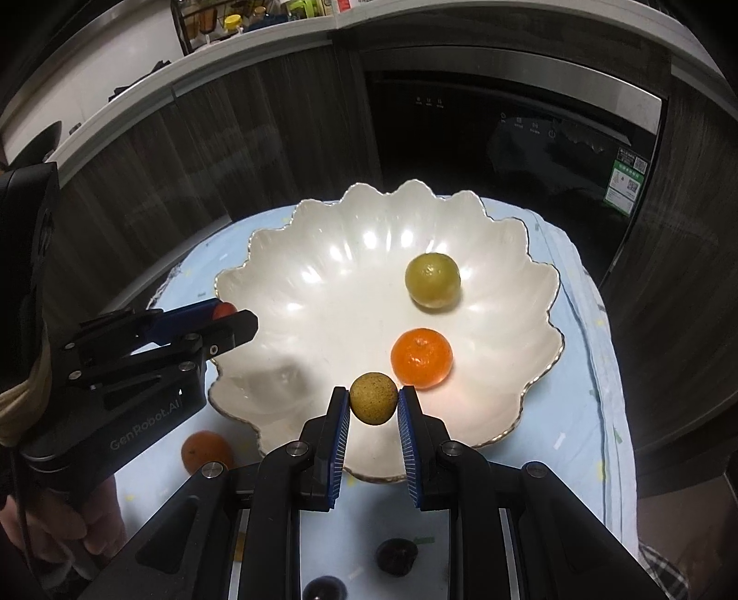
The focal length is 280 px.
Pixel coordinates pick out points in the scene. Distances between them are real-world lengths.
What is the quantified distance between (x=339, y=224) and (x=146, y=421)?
27.2 cm

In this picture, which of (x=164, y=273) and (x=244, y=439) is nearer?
(x=244, y=439)

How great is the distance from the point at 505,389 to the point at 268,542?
162 mm

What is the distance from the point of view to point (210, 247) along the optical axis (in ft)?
1.292

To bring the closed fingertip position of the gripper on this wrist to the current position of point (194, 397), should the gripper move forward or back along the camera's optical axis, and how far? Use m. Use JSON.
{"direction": "back", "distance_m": 0.044}

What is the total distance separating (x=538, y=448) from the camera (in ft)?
0.544

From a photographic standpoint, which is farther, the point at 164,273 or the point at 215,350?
the point at 164,273

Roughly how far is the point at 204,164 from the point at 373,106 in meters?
0.400

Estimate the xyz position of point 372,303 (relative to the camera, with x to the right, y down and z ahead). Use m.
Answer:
(0.000, -0.014, 0.270)

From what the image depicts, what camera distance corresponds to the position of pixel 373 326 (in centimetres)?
25.3

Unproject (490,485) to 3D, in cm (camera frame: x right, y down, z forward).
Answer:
(3.1, 4.4, 6.1)

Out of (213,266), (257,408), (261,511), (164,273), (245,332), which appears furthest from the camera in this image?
(164,273)

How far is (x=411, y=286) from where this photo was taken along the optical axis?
0.776 feet

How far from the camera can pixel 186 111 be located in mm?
354

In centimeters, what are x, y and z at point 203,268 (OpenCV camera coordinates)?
(-25.1, -7.3, 36.3)

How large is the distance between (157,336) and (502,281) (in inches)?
10.16

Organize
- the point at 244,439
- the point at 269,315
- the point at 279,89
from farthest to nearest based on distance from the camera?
the point at 279,89, the point at 269,315, the point at 244,439

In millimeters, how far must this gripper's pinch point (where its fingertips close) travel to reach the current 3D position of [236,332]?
81

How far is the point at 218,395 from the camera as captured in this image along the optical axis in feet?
0.550

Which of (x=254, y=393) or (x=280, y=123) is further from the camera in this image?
(x=280, y=123)

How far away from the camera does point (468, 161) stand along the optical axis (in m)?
0.435

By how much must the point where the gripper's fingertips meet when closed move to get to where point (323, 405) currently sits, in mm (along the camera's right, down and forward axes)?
(-39, 31, 83)

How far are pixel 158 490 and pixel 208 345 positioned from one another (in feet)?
0.689

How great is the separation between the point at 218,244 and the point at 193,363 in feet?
1.228

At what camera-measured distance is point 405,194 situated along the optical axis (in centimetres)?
28.2

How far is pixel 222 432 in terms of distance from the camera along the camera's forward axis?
0.704ft

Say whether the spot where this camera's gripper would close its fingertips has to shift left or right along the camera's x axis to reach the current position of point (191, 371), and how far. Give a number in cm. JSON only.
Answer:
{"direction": "left", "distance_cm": 6.8}
